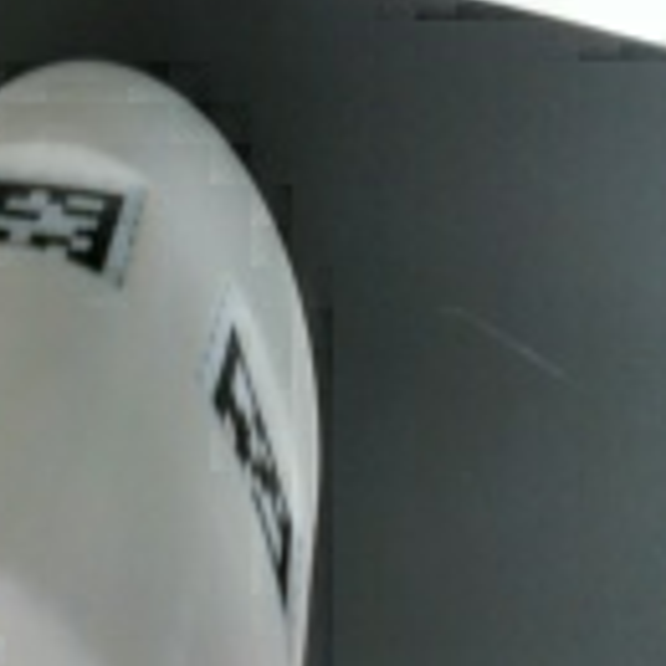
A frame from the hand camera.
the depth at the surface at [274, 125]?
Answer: 6in
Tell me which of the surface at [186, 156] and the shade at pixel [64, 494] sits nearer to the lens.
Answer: The shade at pixel [64, 494]
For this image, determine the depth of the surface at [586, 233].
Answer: 6in
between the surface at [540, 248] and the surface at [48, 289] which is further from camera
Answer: The surface at [540, 248]
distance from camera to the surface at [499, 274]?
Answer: 6in
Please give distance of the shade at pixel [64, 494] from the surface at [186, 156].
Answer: 3in
